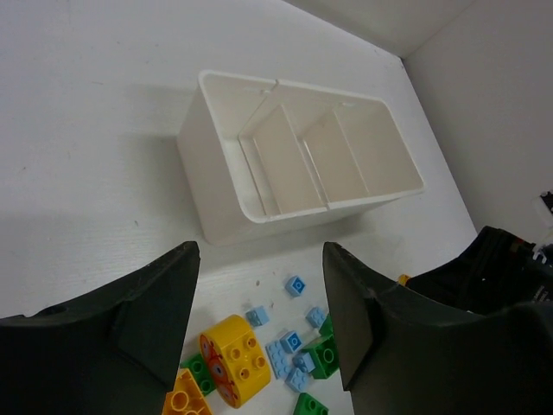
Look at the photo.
**Question:** To close the gap between the green brick at pixel (194, 363) and the green lego at pixel (325, 330) by moving only the green lego at pixel (325, 330), which way should the arm slide it in the image, right or left?
**Answer:** left

**Question:** To line the green lego at pixel (325, 330) up vertically with the green brick at pixel (194, 363) in the picture, must the green lego at pixel (325, 330) slide to the right?
**Answer:** no

